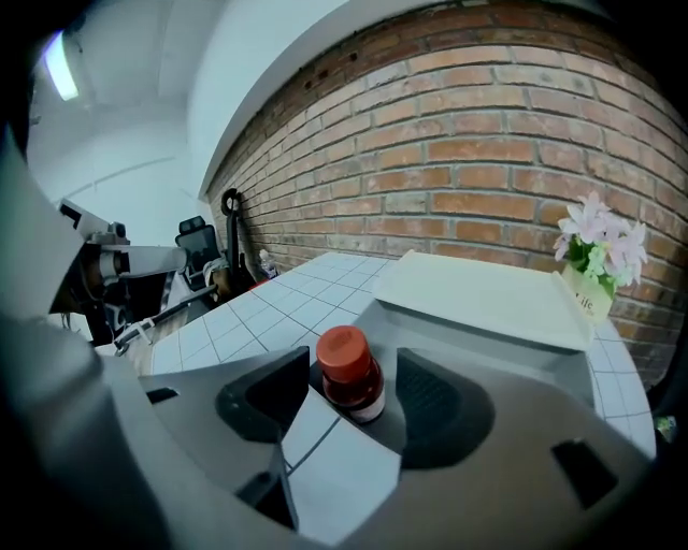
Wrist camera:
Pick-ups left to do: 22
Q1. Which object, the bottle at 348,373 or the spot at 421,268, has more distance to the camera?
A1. spot at 421,268

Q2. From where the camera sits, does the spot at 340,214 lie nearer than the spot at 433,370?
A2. No.

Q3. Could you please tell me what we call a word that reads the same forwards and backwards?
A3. A palindrome

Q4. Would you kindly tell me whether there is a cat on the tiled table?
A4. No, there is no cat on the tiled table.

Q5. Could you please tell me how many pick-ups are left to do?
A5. There are 22 pick-ups left to do.

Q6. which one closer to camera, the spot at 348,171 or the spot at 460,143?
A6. spot at 460,143

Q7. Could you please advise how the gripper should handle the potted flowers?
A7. Please grip the pot gently rather than the petals, so that the flowers aren't crushed.

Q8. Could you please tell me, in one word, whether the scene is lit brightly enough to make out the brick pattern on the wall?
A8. Yes

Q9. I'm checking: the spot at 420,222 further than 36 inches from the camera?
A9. No.

